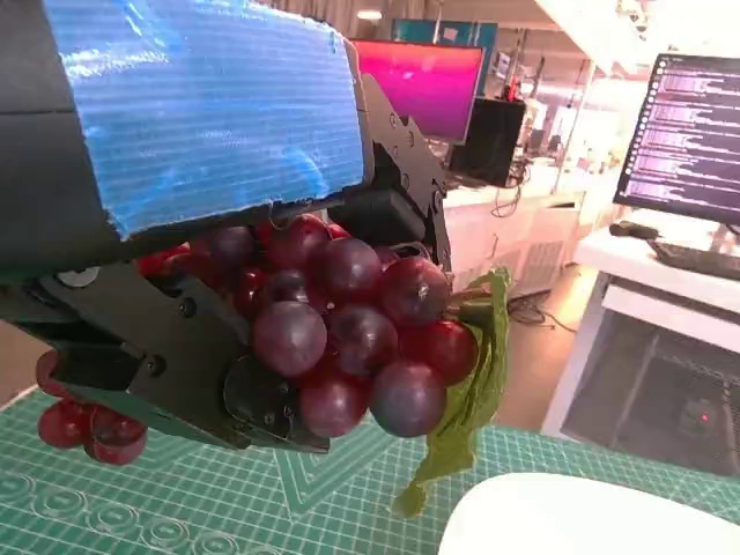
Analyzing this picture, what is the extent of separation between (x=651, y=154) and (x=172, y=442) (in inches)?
50.55

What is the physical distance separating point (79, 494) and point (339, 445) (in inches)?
6.81

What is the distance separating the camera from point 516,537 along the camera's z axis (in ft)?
0.842

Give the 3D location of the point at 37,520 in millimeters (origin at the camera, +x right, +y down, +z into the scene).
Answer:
(-183, 133, 249)

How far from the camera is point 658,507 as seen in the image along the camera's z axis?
0.259m

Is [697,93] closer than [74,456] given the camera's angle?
No

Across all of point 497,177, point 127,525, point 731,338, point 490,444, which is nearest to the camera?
point 127,525

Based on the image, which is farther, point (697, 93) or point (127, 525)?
point (697, 93)

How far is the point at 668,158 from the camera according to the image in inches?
44.71

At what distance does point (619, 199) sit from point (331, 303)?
1.325 meters

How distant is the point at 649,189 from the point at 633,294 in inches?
11.68

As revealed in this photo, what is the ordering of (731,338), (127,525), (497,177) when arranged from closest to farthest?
(127,525) < (731,338) < (497,177)

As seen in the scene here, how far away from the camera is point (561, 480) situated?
0.264 metres

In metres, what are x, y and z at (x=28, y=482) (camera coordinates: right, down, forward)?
(-0.204, 0.122, 0.270)

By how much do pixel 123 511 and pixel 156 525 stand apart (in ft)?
0.074

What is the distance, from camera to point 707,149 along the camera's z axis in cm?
108.0

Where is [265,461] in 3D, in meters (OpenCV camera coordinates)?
(-0.073, 0.129, 0.322)

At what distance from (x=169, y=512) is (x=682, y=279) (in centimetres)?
112.6

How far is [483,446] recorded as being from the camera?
0.384 meters

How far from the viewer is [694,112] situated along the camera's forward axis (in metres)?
1.079

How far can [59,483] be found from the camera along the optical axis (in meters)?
0.273

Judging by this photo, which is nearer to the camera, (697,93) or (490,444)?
(490,444)

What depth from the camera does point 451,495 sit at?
0.327m
